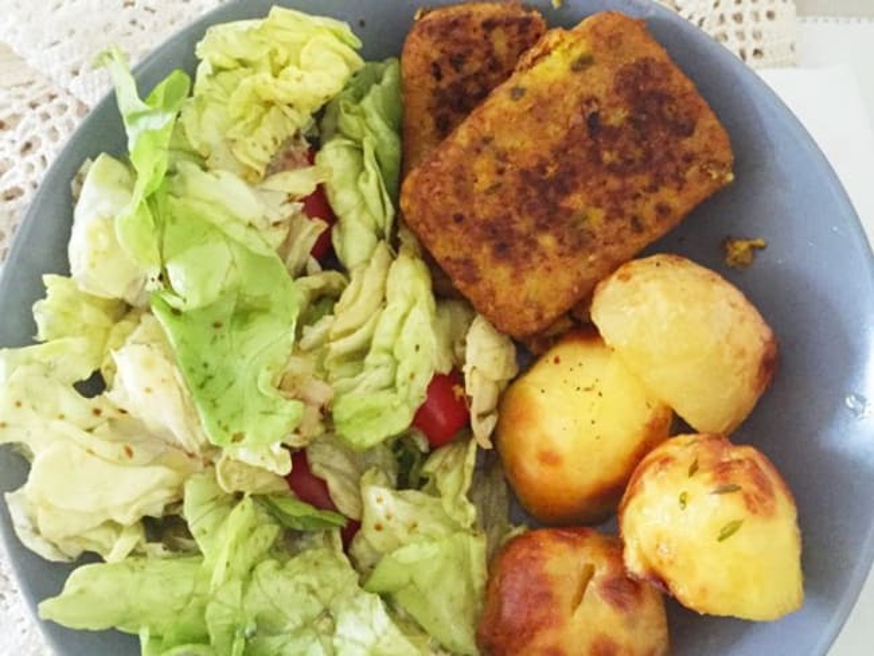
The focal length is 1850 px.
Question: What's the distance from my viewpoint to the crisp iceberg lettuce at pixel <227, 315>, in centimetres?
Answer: The crisp iceberg lettuce at pixel <227, 315> sits about 52 centimetres away.

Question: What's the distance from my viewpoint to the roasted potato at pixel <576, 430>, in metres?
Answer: 0.52 metres.

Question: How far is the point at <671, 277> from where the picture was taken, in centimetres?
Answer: 52 centimetres from the camera.

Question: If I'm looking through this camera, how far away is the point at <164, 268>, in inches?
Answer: Looks like 20 inches.

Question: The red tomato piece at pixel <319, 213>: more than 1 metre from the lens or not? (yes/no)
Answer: no

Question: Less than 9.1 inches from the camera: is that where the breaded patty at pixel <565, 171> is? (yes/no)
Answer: no

